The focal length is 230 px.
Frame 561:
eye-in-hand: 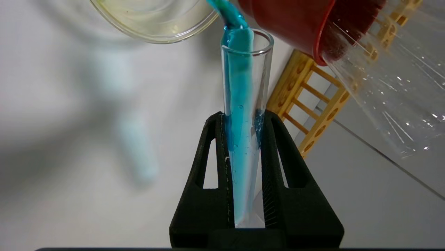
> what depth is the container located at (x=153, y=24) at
That's 0.162 metres.
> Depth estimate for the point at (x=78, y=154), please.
The camera is 0.191 metres from the point at (x=78, y=154).
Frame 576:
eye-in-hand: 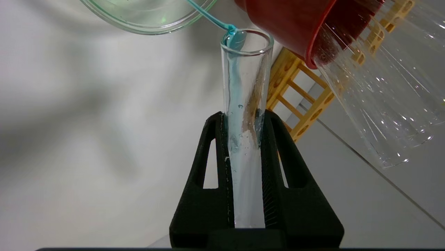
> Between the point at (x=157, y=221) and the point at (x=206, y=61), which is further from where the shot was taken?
The point at (x=157, y=221) is deeper.
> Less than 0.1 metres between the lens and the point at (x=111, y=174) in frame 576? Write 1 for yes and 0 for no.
0
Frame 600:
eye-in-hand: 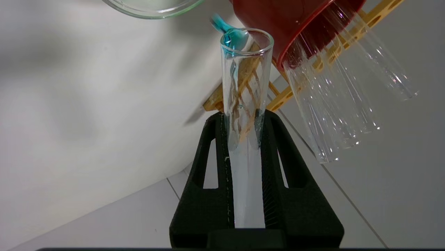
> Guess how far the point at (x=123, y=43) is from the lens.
The camera is 0.185 metres from the point at (x=123, y=43).
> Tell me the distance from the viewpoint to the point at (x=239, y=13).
Approximately 0.186 metres.
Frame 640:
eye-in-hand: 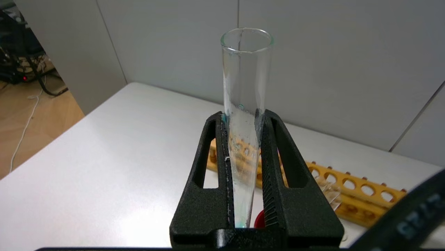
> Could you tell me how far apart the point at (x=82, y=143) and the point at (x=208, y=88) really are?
I get 0.357 metres.
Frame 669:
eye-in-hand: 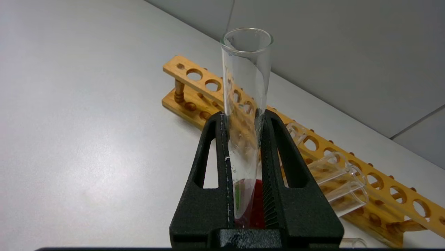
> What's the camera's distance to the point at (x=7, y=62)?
Roughly 0.352 metres from the viewpoint.
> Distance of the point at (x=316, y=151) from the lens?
That's 0.281 metres.
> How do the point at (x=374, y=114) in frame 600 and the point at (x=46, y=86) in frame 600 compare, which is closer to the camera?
Should be the point at (x=46, y=86) in frame 600.
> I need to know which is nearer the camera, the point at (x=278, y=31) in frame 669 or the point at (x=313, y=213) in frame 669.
Closer: the point at (x=313, y=213) in frame 669
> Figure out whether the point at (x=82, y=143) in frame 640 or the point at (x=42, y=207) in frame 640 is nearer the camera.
The point at (x=42, y=207) in frame 640, by the look of it.
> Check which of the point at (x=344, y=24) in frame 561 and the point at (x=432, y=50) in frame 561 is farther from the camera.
The point at (x=432, y=50) in frame 561 is the farther one.
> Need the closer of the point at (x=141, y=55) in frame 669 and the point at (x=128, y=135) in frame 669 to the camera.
The point at (x=128, y=135) in frame 669.
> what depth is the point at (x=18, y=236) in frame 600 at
Around 0.397 metres.
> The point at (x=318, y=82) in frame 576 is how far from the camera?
About 0.318 metres from the camera.
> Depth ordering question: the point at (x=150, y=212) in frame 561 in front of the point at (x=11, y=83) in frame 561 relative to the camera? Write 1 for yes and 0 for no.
0
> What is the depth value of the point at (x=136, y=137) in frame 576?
That's 0.237 metres.
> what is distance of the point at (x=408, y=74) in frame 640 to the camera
Close to 0.417 metres.
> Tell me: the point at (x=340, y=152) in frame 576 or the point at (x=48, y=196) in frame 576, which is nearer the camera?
That would be the point at (x=48, y=196) in frame 576.
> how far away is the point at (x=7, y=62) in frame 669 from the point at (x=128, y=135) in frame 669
Estimated: 0.229 metres.
